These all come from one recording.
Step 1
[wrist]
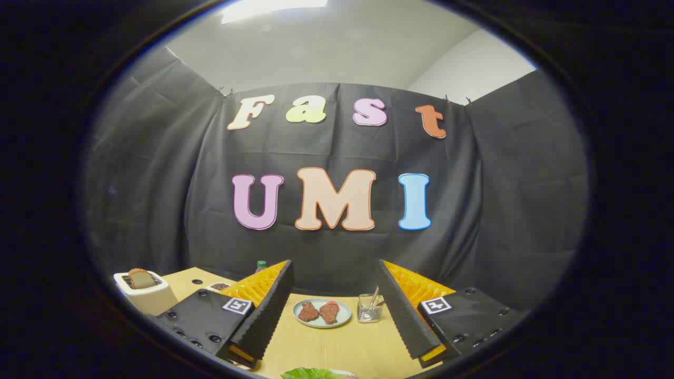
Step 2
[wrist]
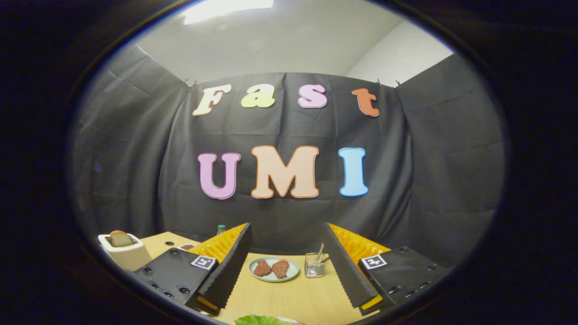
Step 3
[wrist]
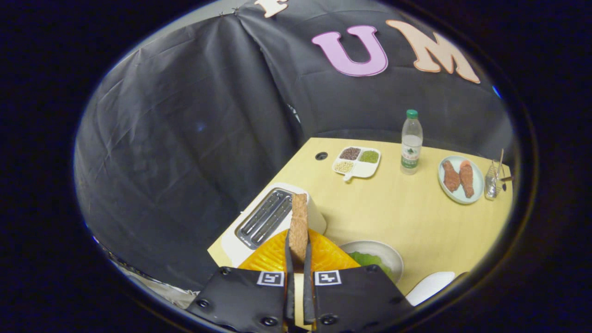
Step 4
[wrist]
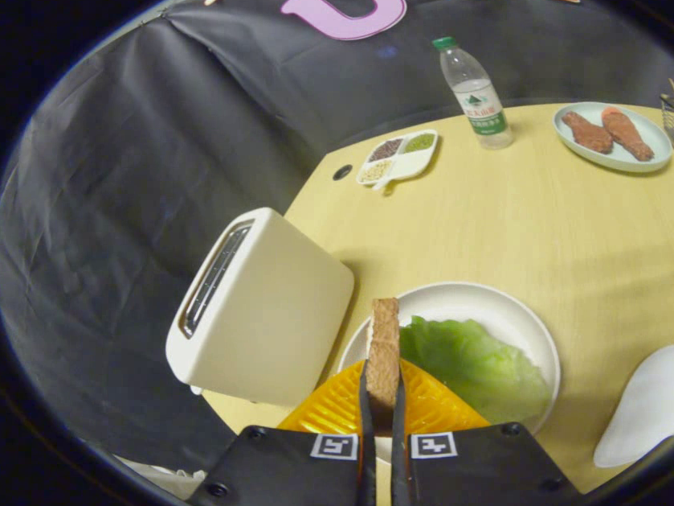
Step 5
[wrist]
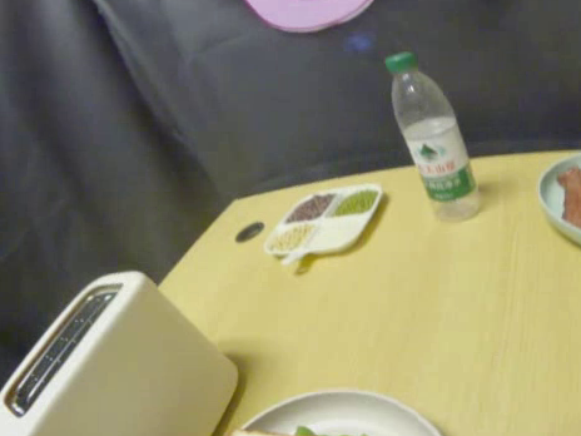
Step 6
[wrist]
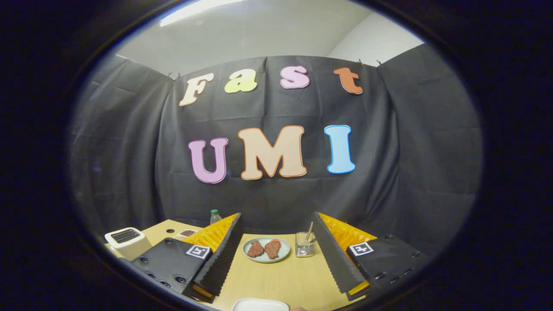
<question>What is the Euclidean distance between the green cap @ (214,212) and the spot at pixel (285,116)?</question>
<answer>673 millimetres</answer>
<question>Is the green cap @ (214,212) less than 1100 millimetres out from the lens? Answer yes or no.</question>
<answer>yes</answer>
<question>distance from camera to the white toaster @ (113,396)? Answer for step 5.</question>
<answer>261 millimetres</answer>
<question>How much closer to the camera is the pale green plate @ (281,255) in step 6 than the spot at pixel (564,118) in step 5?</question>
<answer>88 millimetres</answer>
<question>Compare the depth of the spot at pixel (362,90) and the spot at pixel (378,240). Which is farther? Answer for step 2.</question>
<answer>the spot at pixel (362,90)</answer>
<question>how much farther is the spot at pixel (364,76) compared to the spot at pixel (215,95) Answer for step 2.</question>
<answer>495 millimetres</answer>
